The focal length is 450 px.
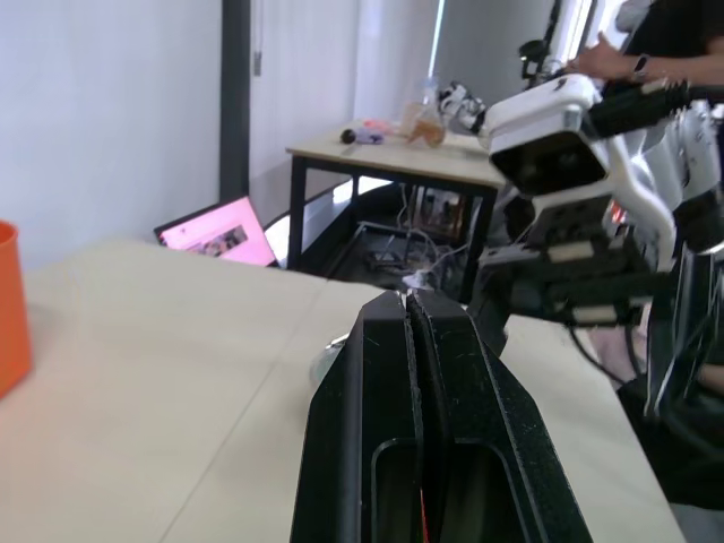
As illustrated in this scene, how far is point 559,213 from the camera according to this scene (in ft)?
0.687

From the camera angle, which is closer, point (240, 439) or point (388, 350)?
point (388, 350)

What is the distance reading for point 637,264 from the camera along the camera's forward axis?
0.195 metres

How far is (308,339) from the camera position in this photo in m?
0.538

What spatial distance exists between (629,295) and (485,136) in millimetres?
96

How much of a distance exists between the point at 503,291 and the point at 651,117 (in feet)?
0.309

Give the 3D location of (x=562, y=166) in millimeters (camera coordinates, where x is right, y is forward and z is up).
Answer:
(87, 194, 45)

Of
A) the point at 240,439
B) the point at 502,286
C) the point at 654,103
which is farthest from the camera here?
the point at 240,439

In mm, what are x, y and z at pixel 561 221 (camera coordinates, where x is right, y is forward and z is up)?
(92, 206, 23)

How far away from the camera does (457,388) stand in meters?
0.063

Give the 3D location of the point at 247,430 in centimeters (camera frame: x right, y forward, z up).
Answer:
(-10.6, 40.2, -14.6)

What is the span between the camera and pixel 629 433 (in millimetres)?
455

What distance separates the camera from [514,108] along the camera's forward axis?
19.3 cm

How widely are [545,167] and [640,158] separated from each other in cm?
7.2

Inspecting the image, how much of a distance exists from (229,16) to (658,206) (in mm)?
1326

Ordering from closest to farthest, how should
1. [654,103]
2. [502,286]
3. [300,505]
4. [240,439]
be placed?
[300,505], [654,103], [502,286], [240,439]

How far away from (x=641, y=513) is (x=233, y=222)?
90.4cm

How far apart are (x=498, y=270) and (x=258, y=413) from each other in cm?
29.6

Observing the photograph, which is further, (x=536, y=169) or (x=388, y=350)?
(x=536, y=169)

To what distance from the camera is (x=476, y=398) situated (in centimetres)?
6.2

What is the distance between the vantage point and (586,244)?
0.649ft

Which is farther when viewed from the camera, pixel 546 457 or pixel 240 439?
pixel 240 439

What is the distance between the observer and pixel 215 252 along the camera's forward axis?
3.167 feet
